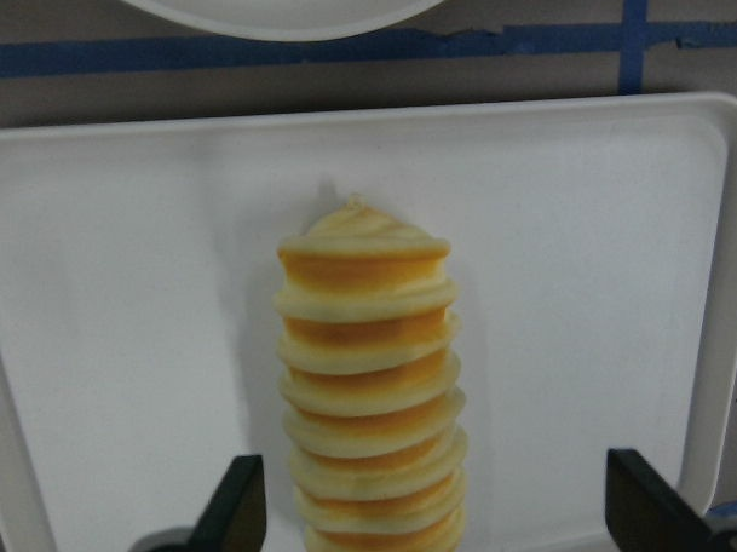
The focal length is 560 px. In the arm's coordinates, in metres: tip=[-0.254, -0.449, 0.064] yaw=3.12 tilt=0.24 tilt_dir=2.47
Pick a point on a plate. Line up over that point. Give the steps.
Plate: pixel (283, 6)
Going straight down, the gripper lands at: (409, 415)
Offset right in the image ~ -0.032 m
Offset up in the image ~ 0.129 m
Image right, in the arm's axes = (cos(yaw), sin(yaw)) = (cos(3.12), sin(3.12)) = (-1.000, 0.022)
Image up, in the arm's axes = (-sin(yaw), cos(yaw)) = (-0.022, -1.000)
Move = offset right * image right + offset up * image up = -0.032 * (-1.000, 0.022) + 0.129 * (-0.022, -1.000) = (0.029, -0.130) m
Target = tip + move = (-0.254, -0.449) + (0.029, -0.130) = (-0.225, -0.579) m
Distance to move = sqrt(0.029**2 + (-0.130)**2) = 0.133 m
Lined up before the move (within 0.02 m)? 0.133 >= 0.02, so no
